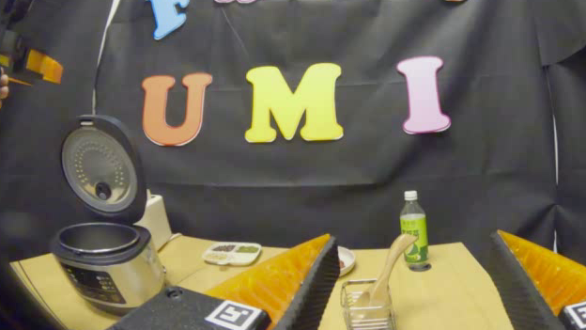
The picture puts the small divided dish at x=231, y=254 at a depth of 86.4 cm.
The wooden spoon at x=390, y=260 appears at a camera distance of 46.4 cm.
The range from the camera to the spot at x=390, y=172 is 99.5 cm.
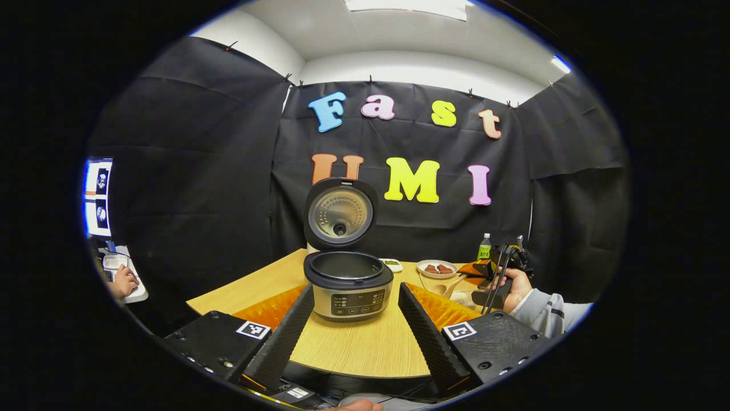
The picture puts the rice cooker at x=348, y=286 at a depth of 34.8 cm.
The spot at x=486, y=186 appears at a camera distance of 96.9 cm.
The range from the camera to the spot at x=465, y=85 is 100.5 cm.
